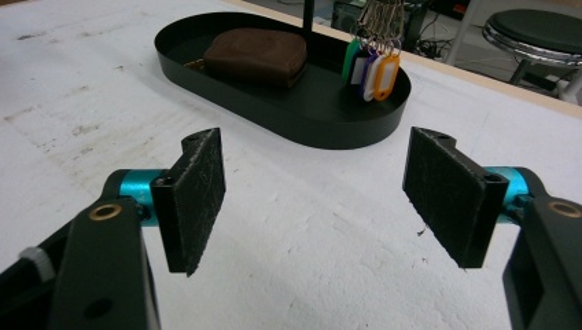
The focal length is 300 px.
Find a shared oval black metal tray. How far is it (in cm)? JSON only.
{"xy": [334, 113], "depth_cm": 29.5}
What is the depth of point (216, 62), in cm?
31.9
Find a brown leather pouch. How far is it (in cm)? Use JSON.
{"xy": [253, 55], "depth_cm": 31.8}
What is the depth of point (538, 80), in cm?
163.8
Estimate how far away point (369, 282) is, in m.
0.177
